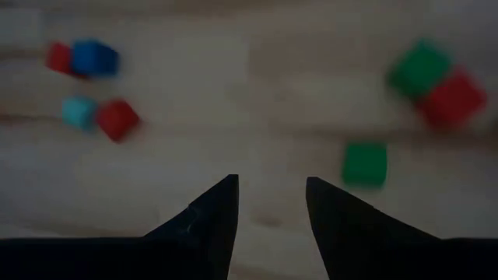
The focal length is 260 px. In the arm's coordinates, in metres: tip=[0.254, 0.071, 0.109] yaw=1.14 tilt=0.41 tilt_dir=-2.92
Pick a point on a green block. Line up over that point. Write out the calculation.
Green block: at (364, 163)
Going straight down, the gripper lands at: (298, 156)
Offset right in the image ≈ 0.054 m
Offset up in the image ≈ -0.002 m
Image right, in the arm's axes = (cos(yaw), sin(yaw)) = (cos(1.14), sin(1.14)) = (0.418, 0.909)
Image up, in the arm's axes = (-sin(yaw), cos(yaw)) = (-0.909, 0.418)
Move = offset right × image right + offset up × image up = 0.054 × (0.418, 0.909) + (-0.002) × (-0.909, 0.418) = (0.024, 0.048) m
Goal = tip + move = (0.254, 0.071) + (0.024, 0.048) = (0.278, 0.119) m
Length of the move = √(0.024² + 0.048²) = 0.054 m
Lined up already (within 0.02 m)? 0.054 ≥ 0.02, so no
